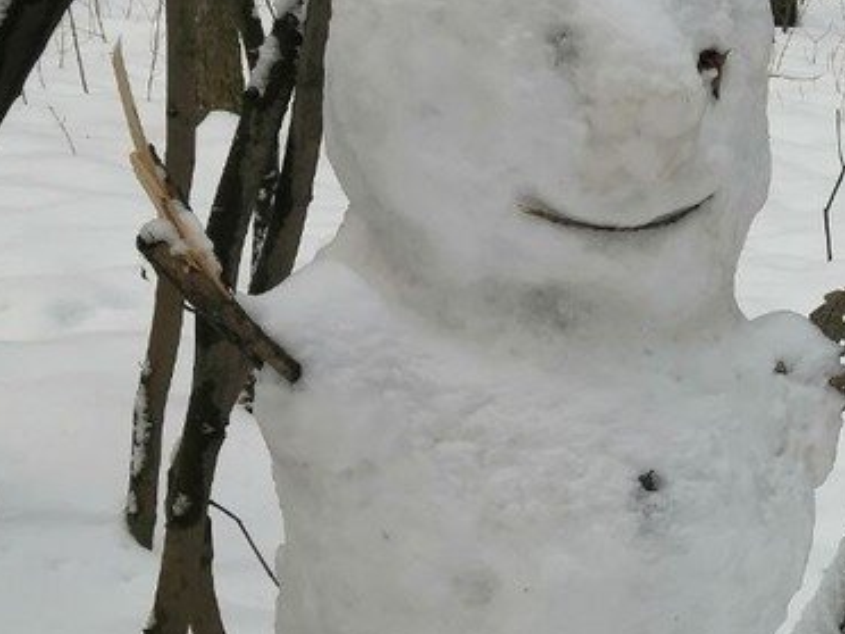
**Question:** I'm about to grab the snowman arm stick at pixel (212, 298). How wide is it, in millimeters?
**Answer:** 33 millimeters

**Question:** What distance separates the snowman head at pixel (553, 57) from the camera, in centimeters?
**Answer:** 152.5 centimeters

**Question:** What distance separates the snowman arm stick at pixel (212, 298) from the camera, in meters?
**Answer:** 1.520 meters

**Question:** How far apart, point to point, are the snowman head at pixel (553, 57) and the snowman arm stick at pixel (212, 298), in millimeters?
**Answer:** 351 millimeters

